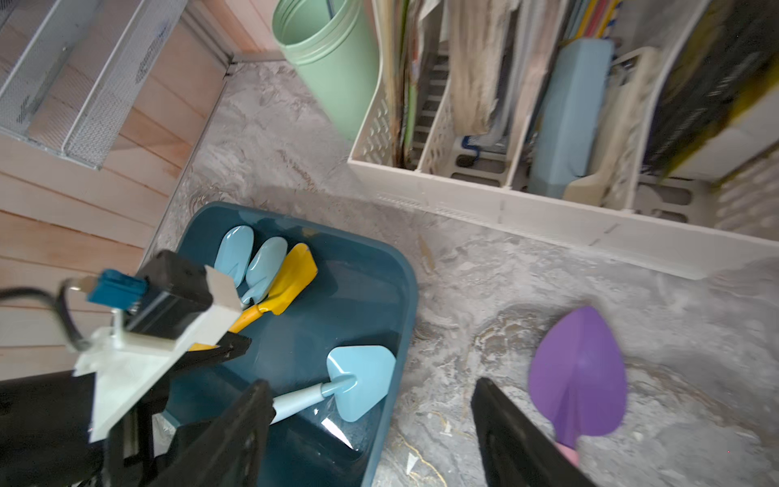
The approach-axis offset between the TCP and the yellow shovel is 23.1 cm.
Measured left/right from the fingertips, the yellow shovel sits 10.4 cm left.
